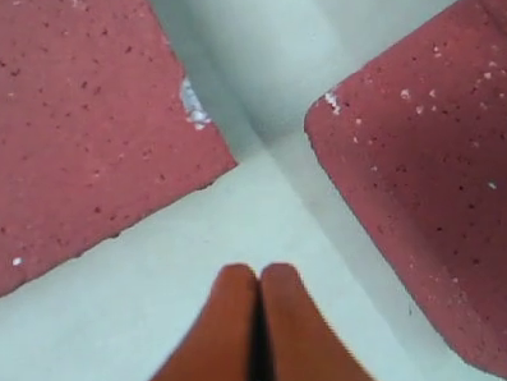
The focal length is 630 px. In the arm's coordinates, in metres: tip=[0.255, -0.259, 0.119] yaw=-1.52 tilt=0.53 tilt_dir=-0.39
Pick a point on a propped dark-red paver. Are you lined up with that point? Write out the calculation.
Propped dark-red paver: pixel (24, 118)
Where the gripper would land: (177, 266)
Gap right in the picture ≈ -0.052 m
Gap up in the picture ≈ 0.047 m
Picture right, in the arm's axes = (cos(yaw), sin(yaw)) = (cos(-1.52), sin(-1.52)) = (0.051, -0.999)
Picture up, in the arm's axes = (-sin(yaw), cos(yaw)) = (0.999, 0.051)
Move = gap right × picture right + gap up × picture up = -0.052 × (0.051, -0.999) + 0.047 × (0.999, 0.051) = (0.044, 0.054) m
Goal = tip + move = (0.255, -0.259) + (0.044, 0.054) = (0.299, -0.205) m
Distance to move = √(0.044² + 0.054²) = 0.070 m
Lined up (within 0.02 m)? 0.070 ≥ 0.02, so no
